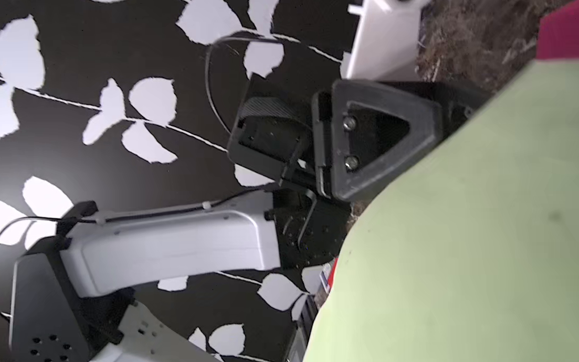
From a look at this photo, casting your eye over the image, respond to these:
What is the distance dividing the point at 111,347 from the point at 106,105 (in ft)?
1.41

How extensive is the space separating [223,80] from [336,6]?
0.25m

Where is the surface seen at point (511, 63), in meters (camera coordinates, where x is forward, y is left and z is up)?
(0.374, -0.247, 0.121)

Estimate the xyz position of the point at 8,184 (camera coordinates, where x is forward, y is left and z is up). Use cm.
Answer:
(65.8, 47.8, -0.8)

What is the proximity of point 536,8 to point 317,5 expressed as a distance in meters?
0.39

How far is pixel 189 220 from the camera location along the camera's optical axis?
12.26 inches

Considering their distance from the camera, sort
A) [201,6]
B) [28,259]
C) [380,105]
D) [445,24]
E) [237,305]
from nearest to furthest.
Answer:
1. [380,105]
2. [28,259]
3. [445,24]
4. [201,6]
5. [237,305]

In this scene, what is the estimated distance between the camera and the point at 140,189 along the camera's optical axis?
27.13 inches

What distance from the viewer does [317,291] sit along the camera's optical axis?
28.79 inches

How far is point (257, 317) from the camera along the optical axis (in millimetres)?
775

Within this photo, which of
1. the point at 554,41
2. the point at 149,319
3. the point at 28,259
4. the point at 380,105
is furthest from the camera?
the point at 149,319

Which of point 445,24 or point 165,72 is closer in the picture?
point 445,24

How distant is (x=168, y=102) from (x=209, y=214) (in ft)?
1.35

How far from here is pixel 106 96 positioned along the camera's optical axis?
650 millimetres

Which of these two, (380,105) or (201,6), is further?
(201,6)

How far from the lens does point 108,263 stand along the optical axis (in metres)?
0.32

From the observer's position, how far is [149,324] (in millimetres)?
395

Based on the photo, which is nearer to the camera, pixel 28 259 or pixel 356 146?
pixel 356 146

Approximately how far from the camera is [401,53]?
208 mm

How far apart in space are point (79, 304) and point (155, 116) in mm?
405

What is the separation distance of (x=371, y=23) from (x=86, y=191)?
63.6cm

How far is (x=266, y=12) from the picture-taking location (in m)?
0.65

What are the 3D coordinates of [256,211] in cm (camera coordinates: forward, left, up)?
(30.2, 2.6, -2.5)
